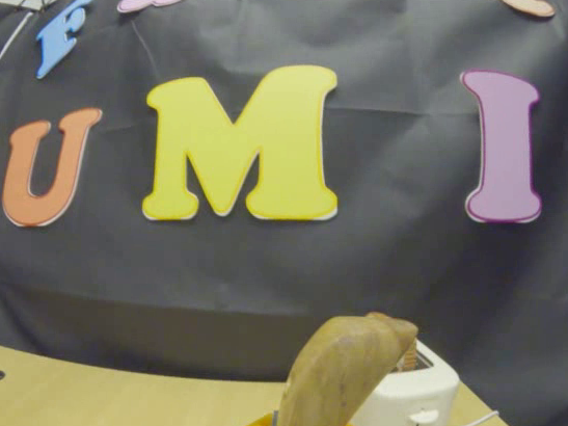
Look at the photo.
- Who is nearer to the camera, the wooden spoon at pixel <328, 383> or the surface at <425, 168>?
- The wooden spoon at pixel <328, 383>
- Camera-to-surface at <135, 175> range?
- 0.636 meters
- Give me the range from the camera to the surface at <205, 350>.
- 0.585 meters
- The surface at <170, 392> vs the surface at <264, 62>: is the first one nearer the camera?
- Yes
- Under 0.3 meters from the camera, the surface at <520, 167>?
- No
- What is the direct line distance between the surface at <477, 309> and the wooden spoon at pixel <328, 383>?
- 0.577 meters
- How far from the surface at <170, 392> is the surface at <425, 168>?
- 0.636 meters
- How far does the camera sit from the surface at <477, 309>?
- 0.530 meters
